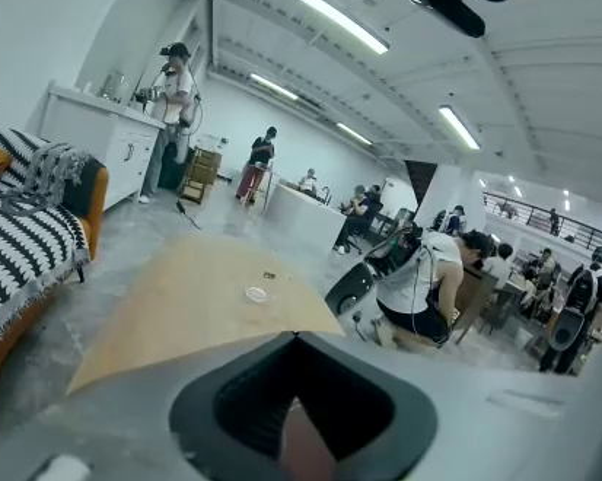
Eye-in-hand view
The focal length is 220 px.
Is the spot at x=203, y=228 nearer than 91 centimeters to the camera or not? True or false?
False.
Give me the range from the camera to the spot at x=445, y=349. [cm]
About 172.0 centimeters.
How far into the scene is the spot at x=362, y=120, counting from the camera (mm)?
That's 4533 millimeters.
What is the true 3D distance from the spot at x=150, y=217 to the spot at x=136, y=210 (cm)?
They're about 16.9 centimeters apart.
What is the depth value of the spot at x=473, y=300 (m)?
Its depth is about 1.524 meters.
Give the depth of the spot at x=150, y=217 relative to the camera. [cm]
I'd estimate 164.7 centimeters.
